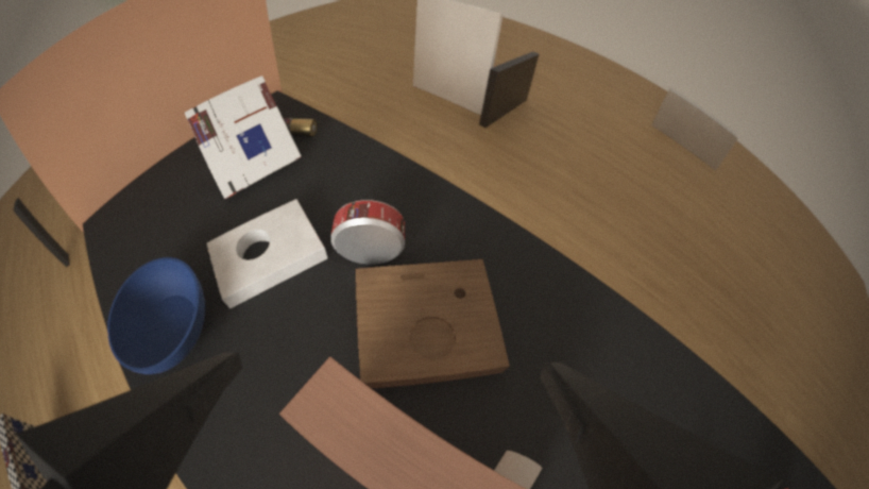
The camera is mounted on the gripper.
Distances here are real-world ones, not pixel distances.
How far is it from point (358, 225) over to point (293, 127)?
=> 32 centimetres
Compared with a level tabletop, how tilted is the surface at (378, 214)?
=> 19°
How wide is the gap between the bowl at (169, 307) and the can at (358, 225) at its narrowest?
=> 17 centimetres
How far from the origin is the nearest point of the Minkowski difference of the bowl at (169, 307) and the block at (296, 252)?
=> 2 centimetres
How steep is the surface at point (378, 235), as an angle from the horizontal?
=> 90°
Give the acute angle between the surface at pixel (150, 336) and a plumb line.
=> 90°
